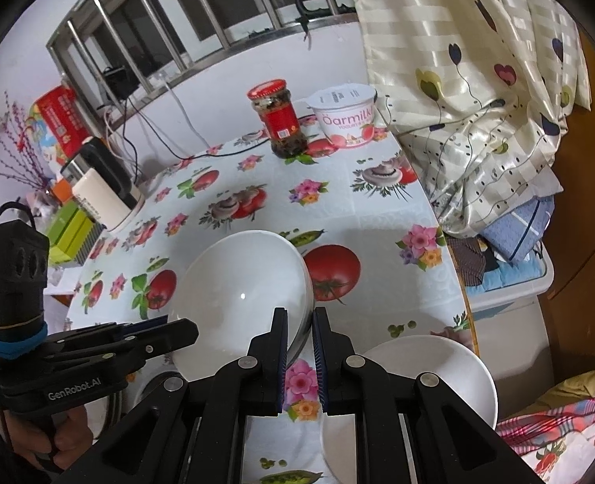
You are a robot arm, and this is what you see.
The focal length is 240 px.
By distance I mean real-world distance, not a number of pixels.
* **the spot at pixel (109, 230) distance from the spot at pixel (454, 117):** 83 cm
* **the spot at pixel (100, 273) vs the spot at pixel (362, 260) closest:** The spot at pixel (362, 260)
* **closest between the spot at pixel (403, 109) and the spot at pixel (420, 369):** The spot at pixel (420, 369)
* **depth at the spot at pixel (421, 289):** 20 cm
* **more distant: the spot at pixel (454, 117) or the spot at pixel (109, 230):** The spot at pixel (109, 230)
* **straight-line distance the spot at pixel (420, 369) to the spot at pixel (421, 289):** 9 cm
